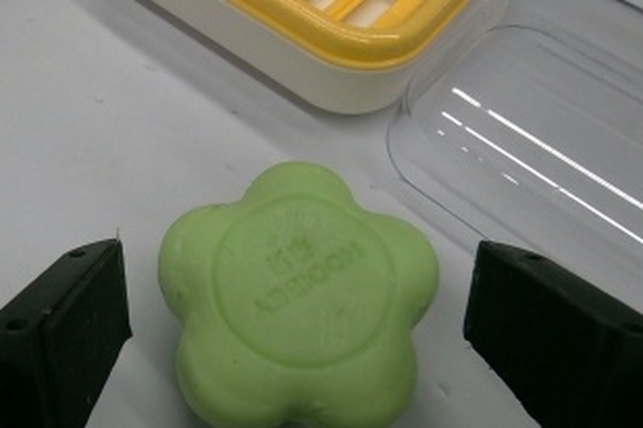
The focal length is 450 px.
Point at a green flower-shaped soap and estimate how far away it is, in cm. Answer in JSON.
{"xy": [296, 298], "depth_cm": 9.3}
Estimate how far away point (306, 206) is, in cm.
10.2
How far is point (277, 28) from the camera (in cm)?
13.3
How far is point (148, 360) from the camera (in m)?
0.122
